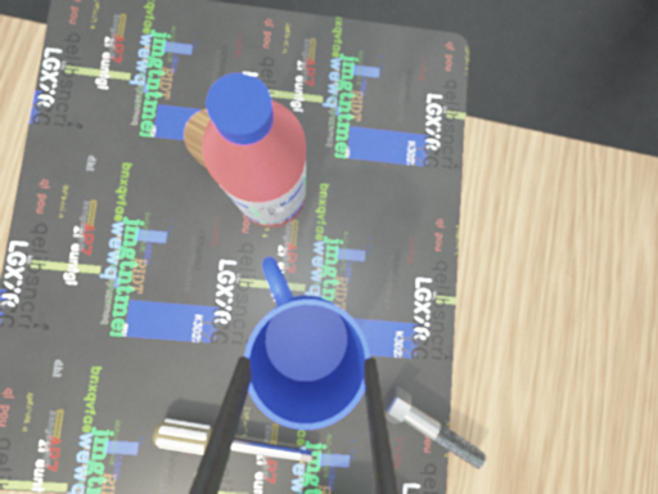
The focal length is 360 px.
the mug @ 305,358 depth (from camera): 324 mm
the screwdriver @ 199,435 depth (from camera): 298 mm
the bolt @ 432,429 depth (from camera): 310 mm
